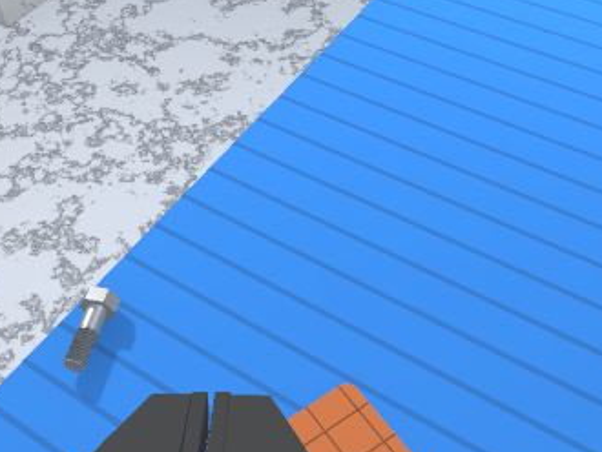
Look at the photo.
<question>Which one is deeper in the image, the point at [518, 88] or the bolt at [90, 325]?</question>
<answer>The point at [518, 88]</answer>
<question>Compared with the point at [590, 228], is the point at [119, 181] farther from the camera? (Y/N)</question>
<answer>Y</answer>
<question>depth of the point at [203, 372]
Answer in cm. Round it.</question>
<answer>About 58 cm</answer>
